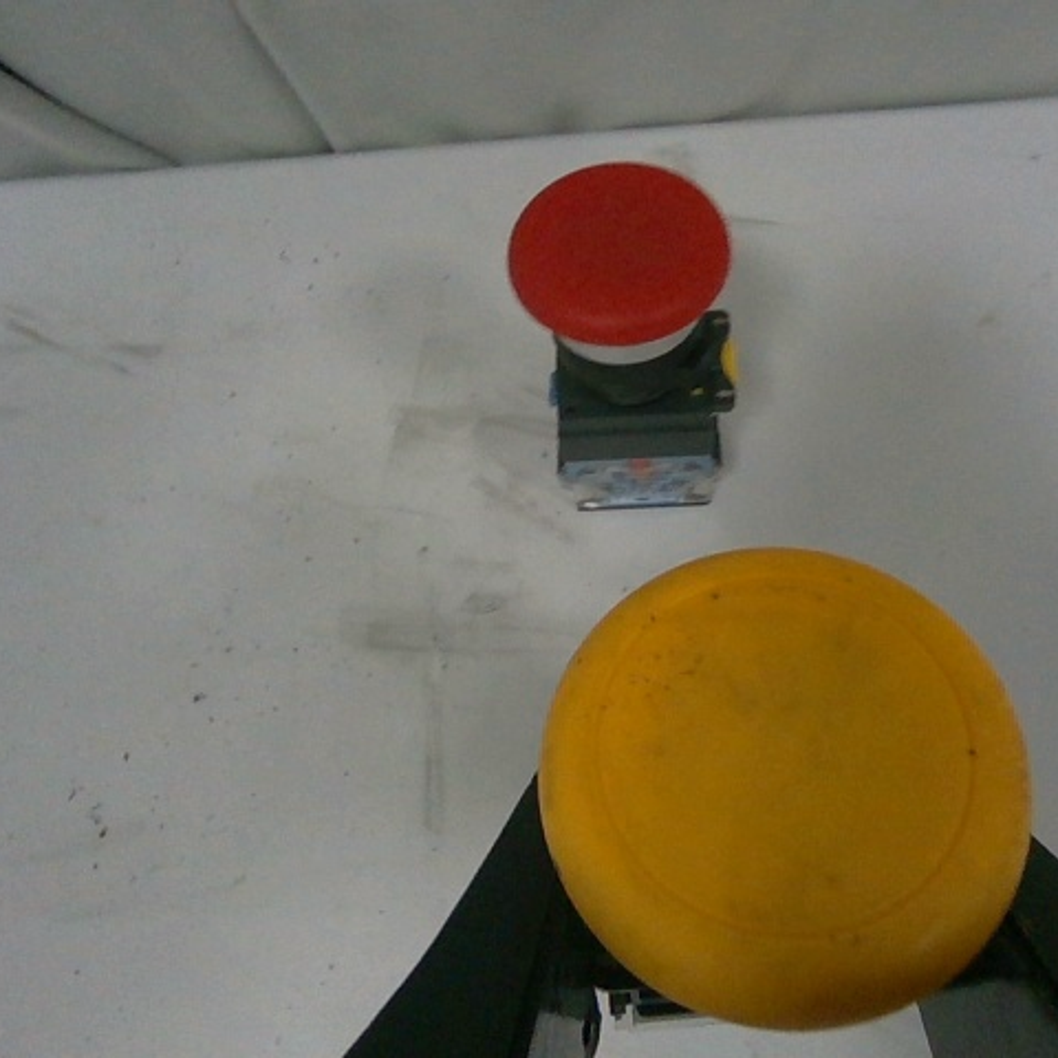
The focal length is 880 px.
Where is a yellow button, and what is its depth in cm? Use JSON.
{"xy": [785, 770], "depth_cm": 6.7}
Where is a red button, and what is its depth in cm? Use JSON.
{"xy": [618, 252], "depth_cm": 14.8}
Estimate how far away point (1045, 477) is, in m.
0.208
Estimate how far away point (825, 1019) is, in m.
0.061
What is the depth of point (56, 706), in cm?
20.1
